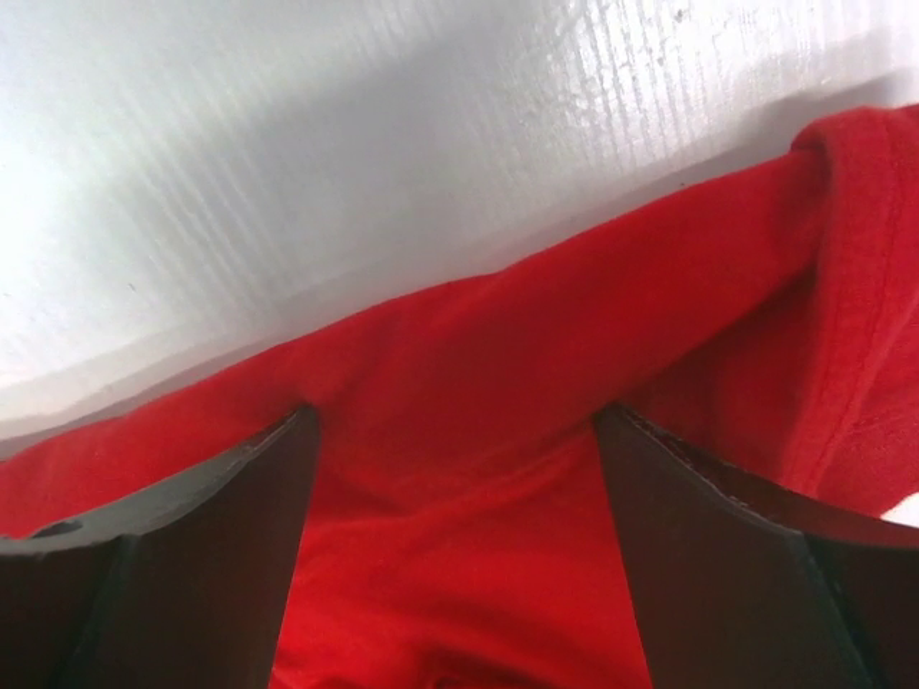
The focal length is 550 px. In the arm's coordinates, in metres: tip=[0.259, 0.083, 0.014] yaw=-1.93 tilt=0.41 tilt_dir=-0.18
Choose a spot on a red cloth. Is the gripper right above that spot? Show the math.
Red cloth: pixel (741, 307)
Where the gripper would land: (466, 418)
Offset right in the image ≈ 0.063 m
Offset up in the image ≈ 0.035 m
Image right, in the arm's axes = (cos(yaw), sin(yaw)) = (cos(-1.93), sin(-1.93)) = (-0.352, -0.936)
Image up, in the arm's axes = (-sin(yaw), cos(yaw)) = (0.936, -0.352)
Move = offset right × image right + offset up × image up = 0.063 × (-0.352, -0.936) + 0.035 × (0.936, -0.352) = (0.011, -0.071) m
Goal = tip + move = (0.259, 0.083) + (0.011, -0.071) = (0.270, 0.012) m
Length of the move = √(0.011² + (-0.071)²) = 0.072 m
Lined up (within 0.02 m)? 0.072 ≥ 0.02, so no
